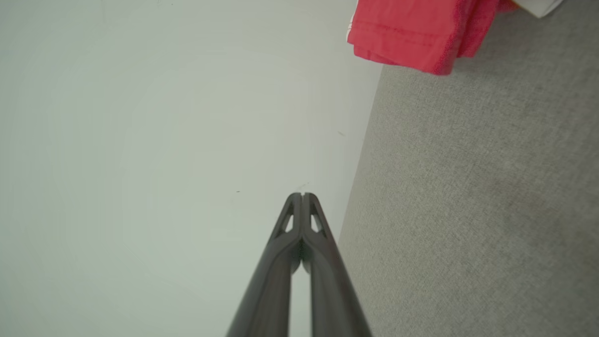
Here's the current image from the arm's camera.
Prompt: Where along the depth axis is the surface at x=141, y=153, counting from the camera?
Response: ~465 mm

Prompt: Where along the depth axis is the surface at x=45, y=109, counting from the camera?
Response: ~438 mm

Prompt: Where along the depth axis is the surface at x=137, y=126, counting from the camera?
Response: ~451 mm

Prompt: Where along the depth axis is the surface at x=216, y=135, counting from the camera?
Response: ~460 mm

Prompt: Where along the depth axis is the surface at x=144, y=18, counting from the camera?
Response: ~402 mm

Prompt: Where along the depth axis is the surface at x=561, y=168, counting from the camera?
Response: ~110 mm

